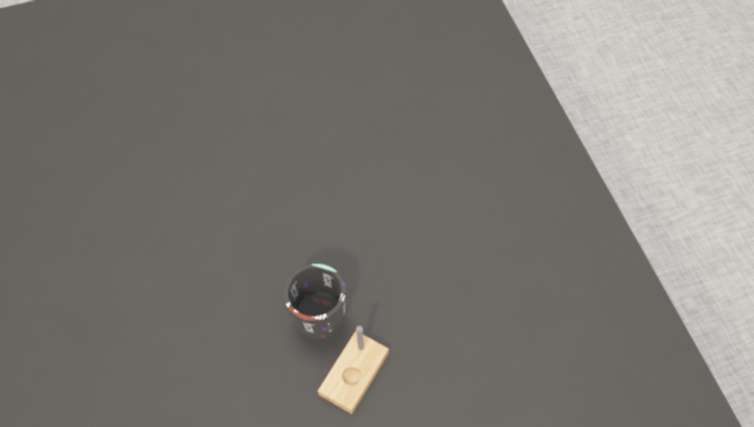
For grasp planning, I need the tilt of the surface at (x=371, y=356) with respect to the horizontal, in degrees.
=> around 0°
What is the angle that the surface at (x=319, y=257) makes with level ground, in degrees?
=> around 0°
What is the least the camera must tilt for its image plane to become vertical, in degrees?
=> around 60°
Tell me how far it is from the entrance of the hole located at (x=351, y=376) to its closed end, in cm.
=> around 0.7 centimeters
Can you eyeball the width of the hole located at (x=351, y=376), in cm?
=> around 1.6 centimeters
